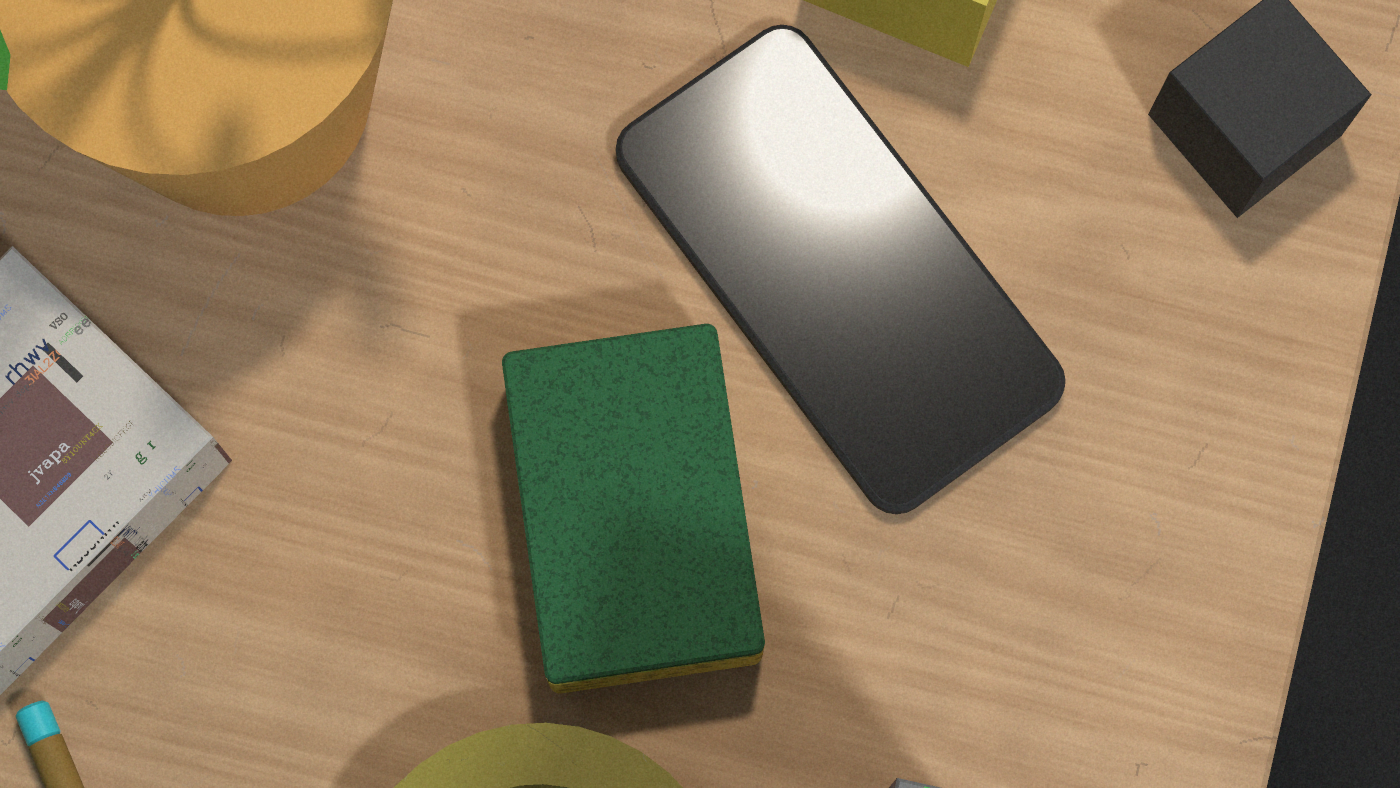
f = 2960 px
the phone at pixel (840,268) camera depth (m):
0.896
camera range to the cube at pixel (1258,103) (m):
0.872
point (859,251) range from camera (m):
0.897
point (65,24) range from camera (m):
0.810
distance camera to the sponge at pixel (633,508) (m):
0.857
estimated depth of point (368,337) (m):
0.900
